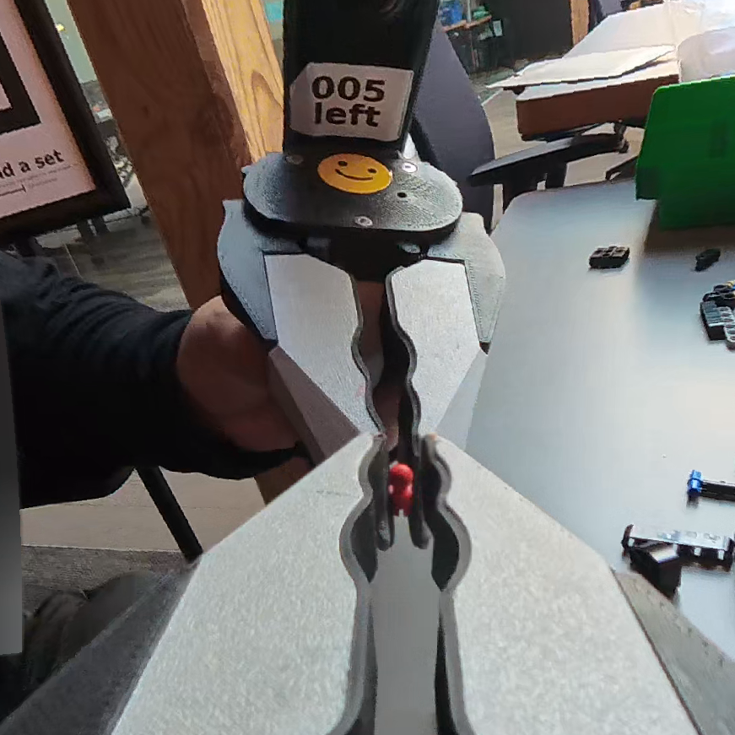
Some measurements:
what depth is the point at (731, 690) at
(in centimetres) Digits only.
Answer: 6.9
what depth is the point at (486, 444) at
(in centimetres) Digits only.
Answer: 34.6
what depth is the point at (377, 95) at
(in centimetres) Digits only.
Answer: 24.9
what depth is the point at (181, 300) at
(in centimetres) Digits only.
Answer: 320.6
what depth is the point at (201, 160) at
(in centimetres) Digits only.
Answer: 97.7
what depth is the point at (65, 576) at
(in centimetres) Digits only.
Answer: 150.5
